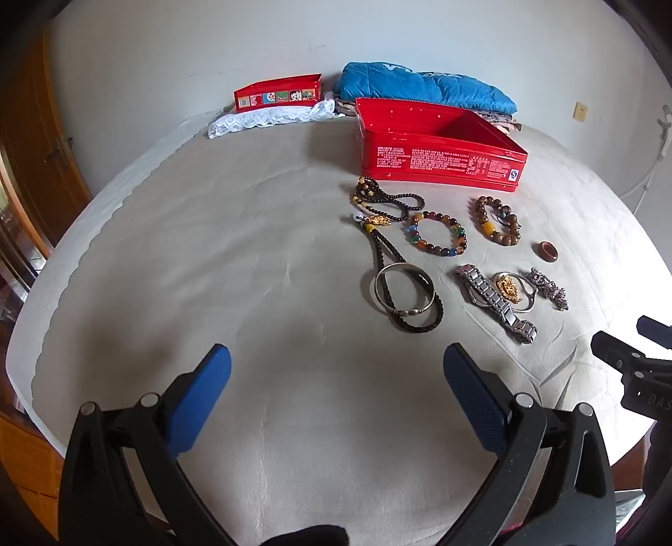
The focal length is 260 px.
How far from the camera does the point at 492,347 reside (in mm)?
169

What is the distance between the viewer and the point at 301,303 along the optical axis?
202mm

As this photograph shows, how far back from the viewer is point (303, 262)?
0.229 m

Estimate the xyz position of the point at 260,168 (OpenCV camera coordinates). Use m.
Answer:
(-0.118, -0.165, 0.358)

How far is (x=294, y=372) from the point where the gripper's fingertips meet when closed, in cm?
5.5

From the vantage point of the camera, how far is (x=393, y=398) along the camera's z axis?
152 mm

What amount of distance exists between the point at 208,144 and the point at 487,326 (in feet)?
1.988

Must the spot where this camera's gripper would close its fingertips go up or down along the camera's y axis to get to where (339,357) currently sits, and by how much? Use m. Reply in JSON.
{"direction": "down", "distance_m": 0.021}

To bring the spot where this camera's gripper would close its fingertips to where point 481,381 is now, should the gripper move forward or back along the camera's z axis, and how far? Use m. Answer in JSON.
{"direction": "back", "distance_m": 0.056}

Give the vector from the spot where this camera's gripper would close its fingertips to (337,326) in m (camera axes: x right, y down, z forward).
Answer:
(0.000, 0.002, 0.058)

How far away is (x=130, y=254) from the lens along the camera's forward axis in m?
0.250

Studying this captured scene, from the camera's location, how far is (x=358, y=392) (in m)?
0.156

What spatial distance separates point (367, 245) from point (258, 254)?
104 millimetres

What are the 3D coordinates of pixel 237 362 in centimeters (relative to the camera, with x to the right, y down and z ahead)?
(-7.3, 6.2, 16.9)

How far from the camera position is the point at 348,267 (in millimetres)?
224

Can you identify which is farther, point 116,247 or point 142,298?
point 116,247

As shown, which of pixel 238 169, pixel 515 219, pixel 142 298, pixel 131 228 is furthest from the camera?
pixel 238 169

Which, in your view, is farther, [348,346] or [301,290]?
[301,290]

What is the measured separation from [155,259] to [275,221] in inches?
5.90

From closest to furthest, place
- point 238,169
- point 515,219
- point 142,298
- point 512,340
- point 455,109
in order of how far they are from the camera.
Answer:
point 512,340 → point 142,298 → point 515,219 → point 238,169 → point 455,109

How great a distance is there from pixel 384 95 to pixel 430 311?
53.5 cm

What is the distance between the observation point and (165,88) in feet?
2.041

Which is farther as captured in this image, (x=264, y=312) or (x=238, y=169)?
(x=238, y=169)

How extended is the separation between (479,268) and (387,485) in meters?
0.200

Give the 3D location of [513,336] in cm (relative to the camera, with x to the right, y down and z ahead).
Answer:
(14.5, 5.0, 17.3)

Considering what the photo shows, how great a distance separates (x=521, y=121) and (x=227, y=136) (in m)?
1.051

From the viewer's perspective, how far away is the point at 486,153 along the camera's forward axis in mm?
278
